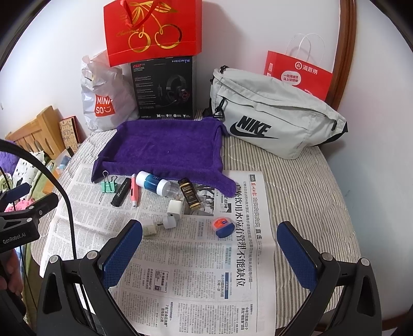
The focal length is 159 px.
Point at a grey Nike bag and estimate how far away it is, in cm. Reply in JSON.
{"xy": [270, 121], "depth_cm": 37.7}
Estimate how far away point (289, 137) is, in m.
0.37
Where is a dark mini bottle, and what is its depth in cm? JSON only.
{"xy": [189, 192], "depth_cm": 33.3}
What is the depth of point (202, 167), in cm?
39.0
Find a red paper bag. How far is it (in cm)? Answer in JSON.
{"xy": [299, 72], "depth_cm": 37.1}
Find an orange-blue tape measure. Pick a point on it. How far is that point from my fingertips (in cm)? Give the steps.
Where the fingertips would meet: pixel (211, 219), depth: about 12.9 cm
Orange-blue tape measure: pixel (223, 226), depth: about 27.2 cm
Ahead = object depth - fingertip depth = 27.2 - 12.9 = 14.3 cm
Right of the fingertips: about 2.3 cm
Down from the fingertips: about 5.4 cm
Straight-line distance = sqrt(ahead^2 + right^2 + down^2) = sqrt(14.3^2 + 2.3^2 + 5.4^2) = 15.5 cm
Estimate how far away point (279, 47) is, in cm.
38.8
